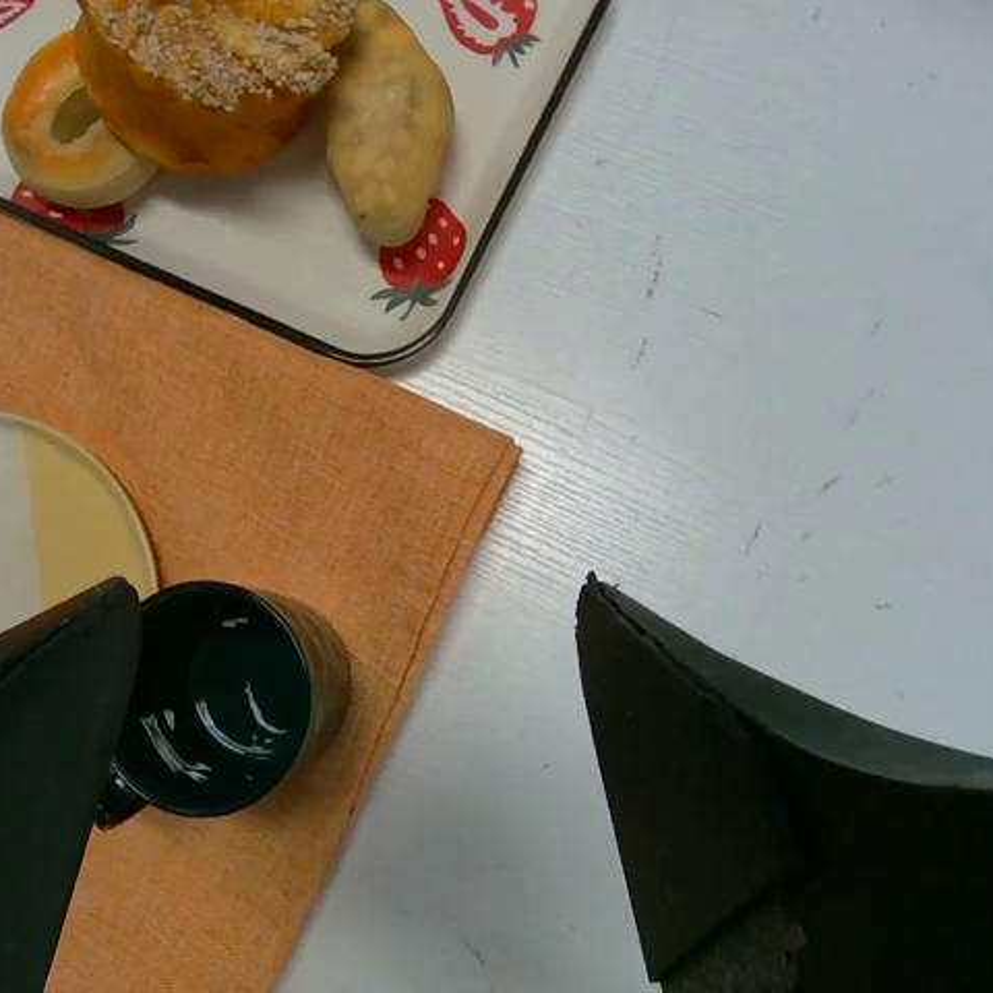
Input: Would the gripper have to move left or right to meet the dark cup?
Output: Left
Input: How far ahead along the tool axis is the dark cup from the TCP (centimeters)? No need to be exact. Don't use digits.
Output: Nine centimetres
